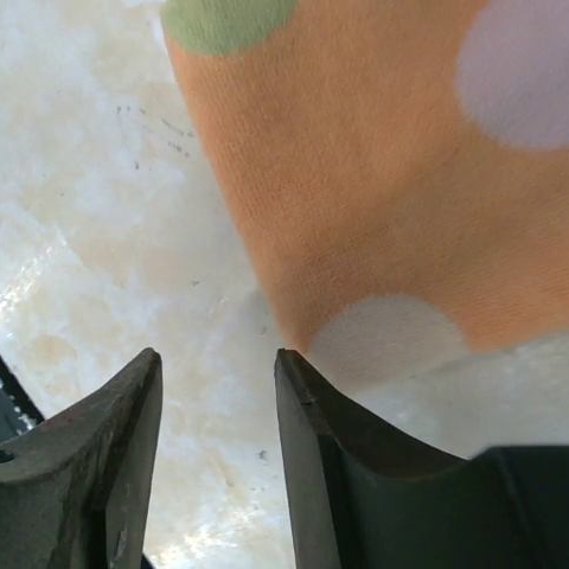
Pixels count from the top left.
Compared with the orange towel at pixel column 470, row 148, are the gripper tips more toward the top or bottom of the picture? bottom
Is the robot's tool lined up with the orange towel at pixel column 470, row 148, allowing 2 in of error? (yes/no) no
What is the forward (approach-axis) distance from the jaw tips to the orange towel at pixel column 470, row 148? 33 mm
